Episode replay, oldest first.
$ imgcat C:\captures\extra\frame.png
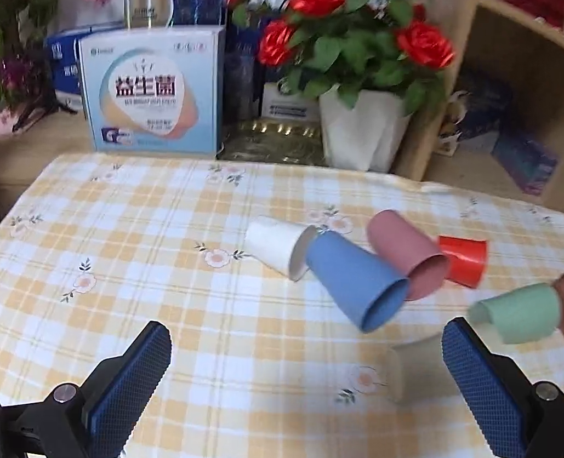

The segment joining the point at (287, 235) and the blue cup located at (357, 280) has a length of nine centimetres.
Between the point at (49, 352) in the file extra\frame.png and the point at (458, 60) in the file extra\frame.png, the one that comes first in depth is the point at (49, 352) in the file extra\frame.png.
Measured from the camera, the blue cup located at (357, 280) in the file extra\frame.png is thirty-two centimetres away.
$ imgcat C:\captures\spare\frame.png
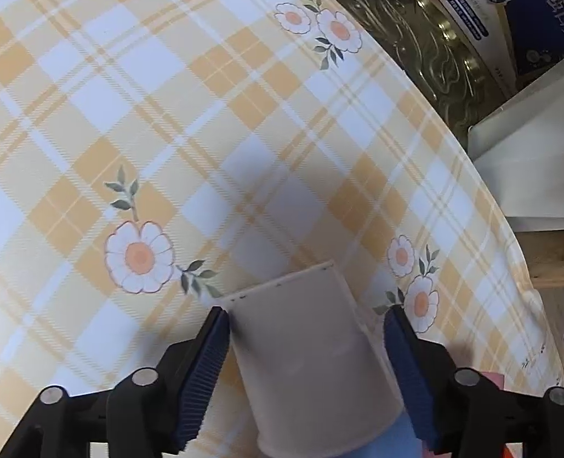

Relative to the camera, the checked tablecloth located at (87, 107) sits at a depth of thirteen centimetres.
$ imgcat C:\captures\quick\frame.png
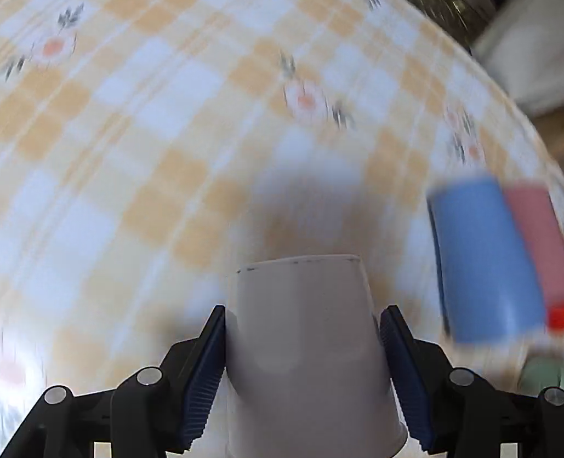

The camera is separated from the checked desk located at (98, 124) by fifteen centimetres.
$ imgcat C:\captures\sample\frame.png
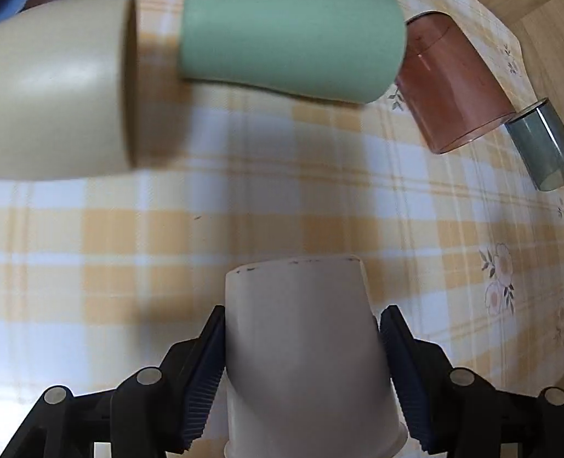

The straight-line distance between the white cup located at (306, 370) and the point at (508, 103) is twenty-one centimetres.
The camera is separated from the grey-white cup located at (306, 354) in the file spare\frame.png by eleven centimetres.
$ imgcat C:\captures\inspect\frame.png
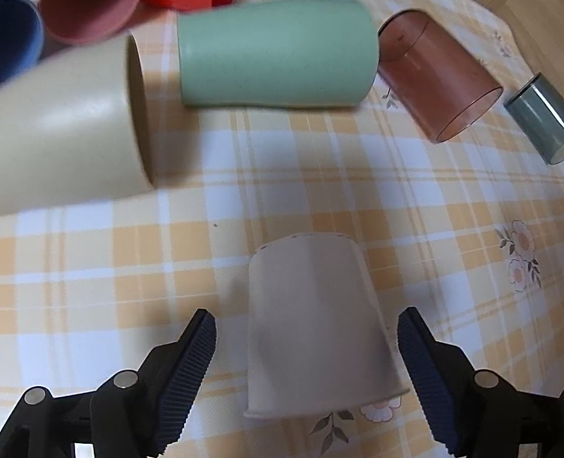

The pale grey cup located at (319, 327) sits eleven centimetres from the camera.
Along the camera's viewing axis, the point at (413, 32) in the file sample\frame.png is nineteen centimetres out.
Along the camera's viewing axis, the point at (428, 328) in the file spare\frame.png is twenty-one centimetres out.
